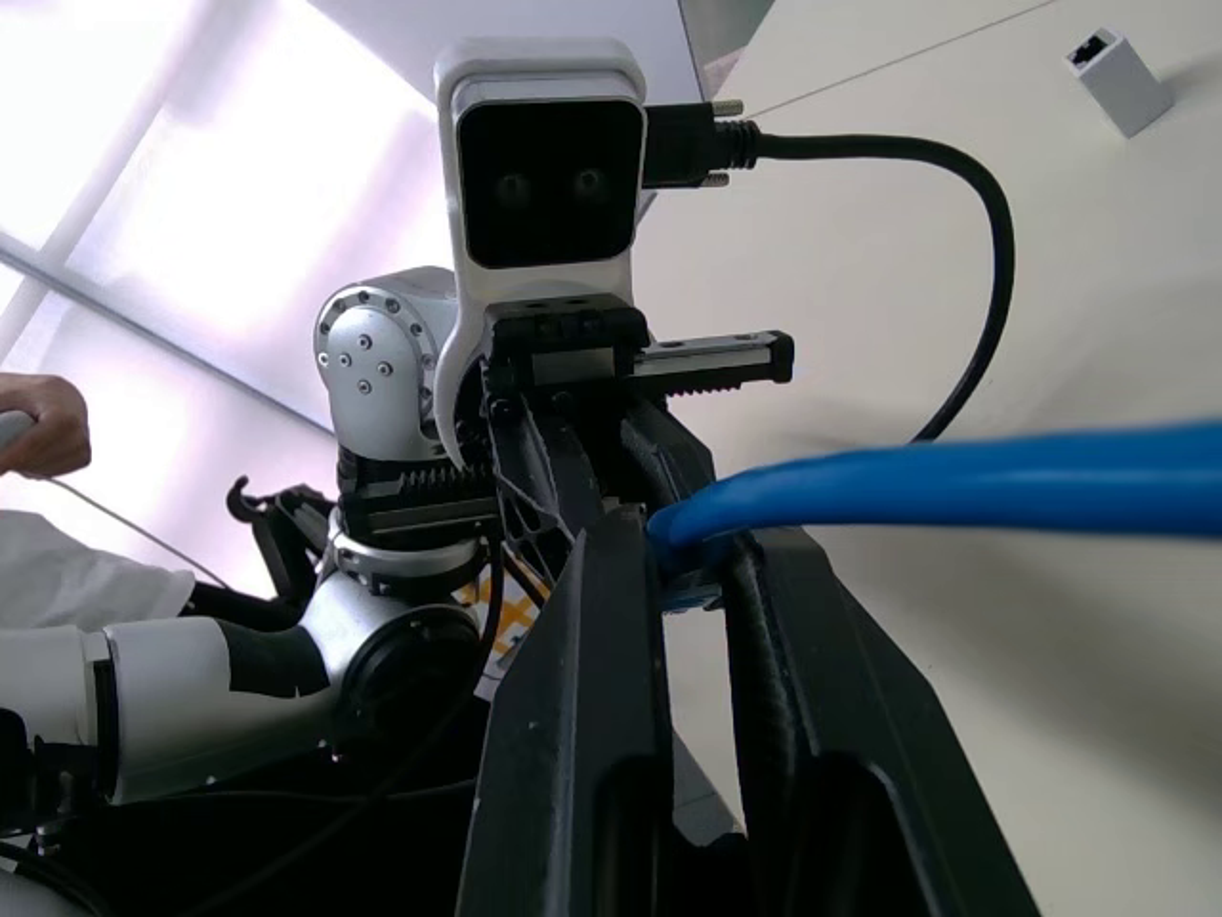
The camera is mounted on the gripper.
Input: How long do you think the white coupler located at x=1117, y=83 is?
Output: 3.9 cm.
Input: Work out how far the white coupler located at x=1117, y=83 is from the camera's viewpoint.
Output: I'd say 26.6 cm.
